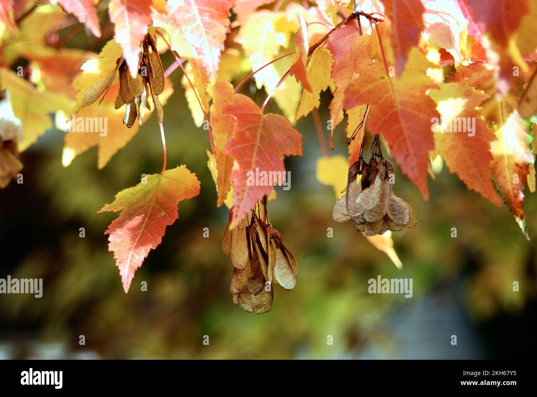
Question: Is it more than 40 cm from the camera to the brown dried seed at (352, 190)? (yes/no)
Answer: no

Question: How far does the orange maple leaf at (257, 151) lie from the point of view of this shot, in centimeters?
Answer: about 28.4 cm

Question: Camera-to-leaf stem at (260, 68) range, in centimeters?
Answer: about 32.5 cm

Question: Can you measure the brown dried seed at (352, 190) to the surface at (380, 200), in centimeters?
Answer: about 1.2 cm

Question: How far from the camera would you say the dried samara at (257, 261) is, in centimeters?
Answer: about 31.0 cm

